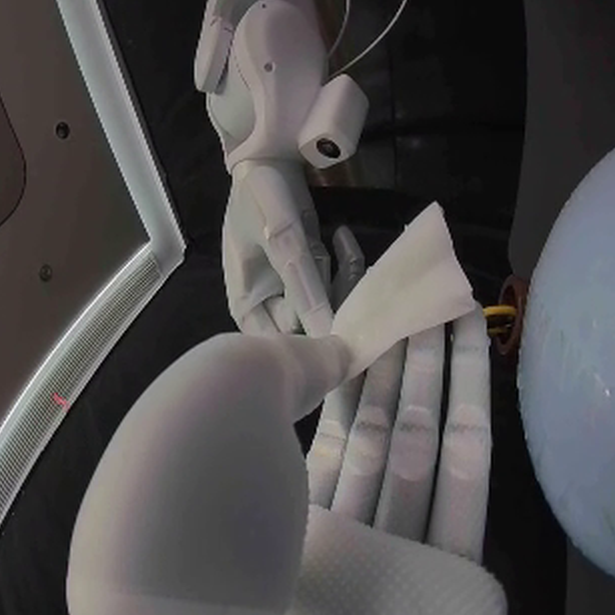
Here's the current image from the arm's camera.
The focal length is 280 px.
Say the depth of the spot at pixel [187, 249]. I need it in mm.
1600 mm
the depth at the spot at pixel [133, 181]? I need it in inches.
50.7 in
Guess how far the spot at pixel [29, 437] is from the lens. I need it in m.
0.744 m
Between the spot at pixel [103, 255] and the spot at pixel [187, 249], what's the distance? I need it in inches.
21.2 in
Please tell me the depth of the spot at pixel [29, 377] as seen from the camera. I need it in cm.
79.5 cm
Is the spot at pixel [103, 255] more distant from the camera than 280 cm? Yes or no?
No
